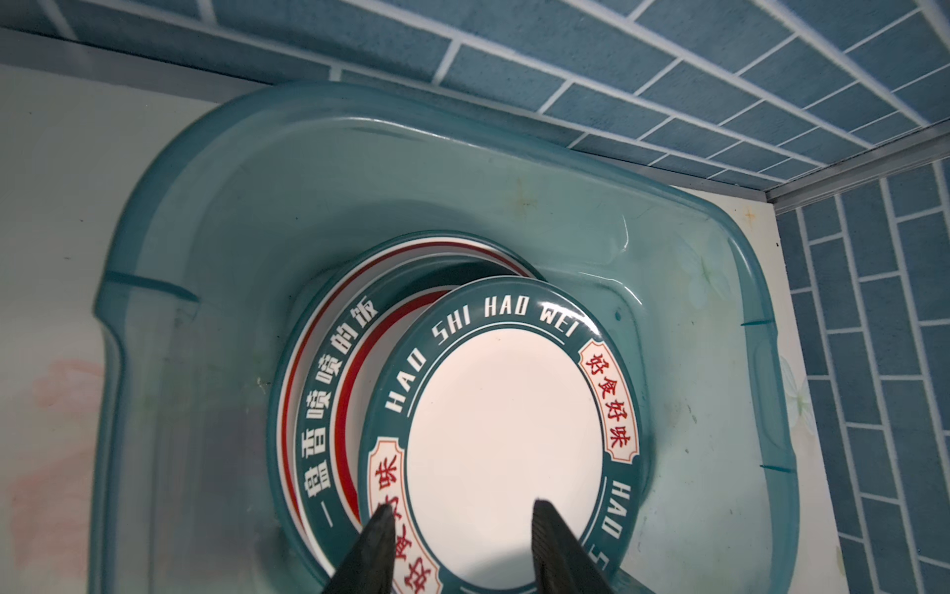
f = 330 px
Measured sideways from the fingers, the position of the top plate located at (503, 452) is 2 centimetres right.
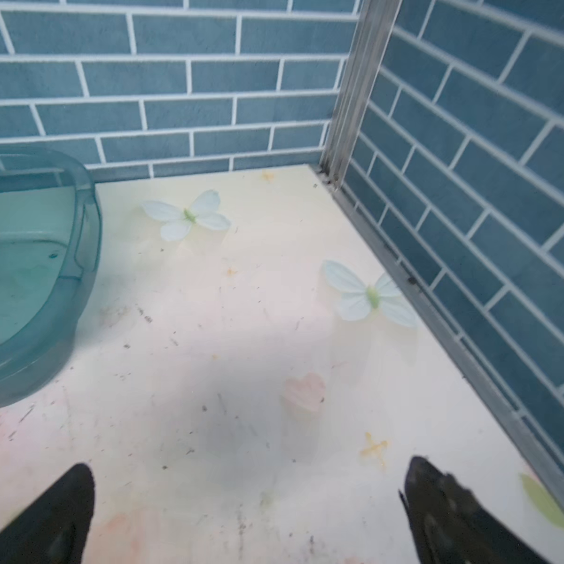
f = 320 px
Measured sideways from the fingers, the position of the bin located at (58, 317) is 12 centimetres left.
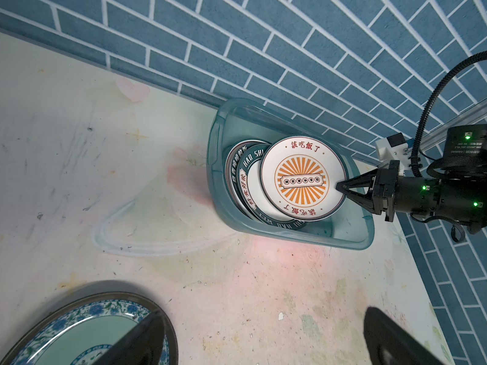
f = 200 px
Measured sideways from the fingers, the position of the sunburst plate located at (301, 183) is 7 centimetres right.
